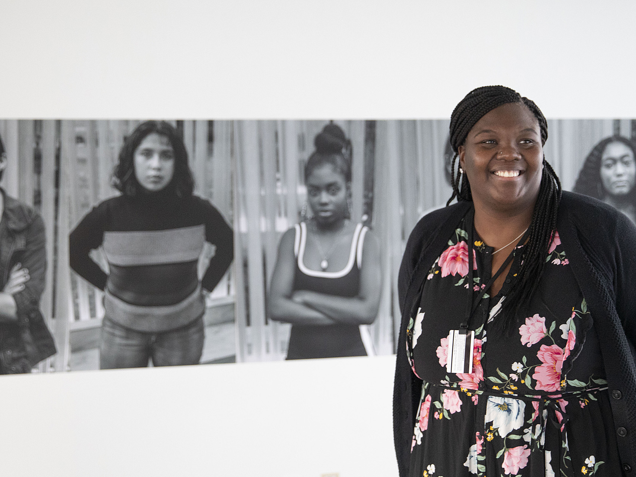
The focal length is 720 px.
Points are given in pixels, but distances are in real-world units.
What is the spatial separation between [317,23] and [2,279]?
1.58m

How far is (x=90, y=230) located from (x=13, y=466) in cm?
94

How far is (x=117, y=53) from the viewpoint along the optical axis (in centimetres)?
277

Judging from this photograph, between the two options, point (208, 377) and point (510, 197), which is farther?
point (208, 377)

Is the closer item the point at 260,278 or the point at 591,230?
the point at 591,230

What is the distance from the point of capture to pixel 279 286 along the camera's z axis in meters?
2.93

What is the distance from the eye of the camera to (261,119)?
287 centimetres

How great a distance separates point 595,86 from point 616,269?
6.16 feet

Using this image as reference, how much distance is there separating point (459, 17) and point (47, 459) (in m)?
2.42

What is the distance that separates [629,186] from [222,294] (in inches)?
70.3

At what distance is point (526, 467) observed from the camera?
144 centimetres

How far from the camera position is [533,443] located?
4.71 feet

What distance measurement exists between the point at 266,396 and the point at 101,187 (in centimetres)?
106

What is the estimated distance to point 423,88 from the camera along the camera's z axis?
9.78 ft

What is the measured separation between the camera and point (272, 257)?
9.54 feet

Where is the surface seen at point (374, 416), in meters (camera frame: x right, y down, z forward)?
(0.23, 0.73, 3.01)

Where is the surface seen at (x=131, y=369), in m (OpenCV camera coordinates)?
(-0.73, 0.51, 2.84)

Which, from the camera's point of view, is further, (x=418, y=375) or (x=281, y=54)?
(x=281, y=54)

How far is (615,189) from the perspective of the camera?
10.2ft

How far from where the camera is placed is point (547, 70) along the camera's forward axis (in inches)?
121

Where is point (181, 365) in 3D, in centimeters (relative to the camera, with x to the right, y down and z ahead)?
(-54, 50, 287)
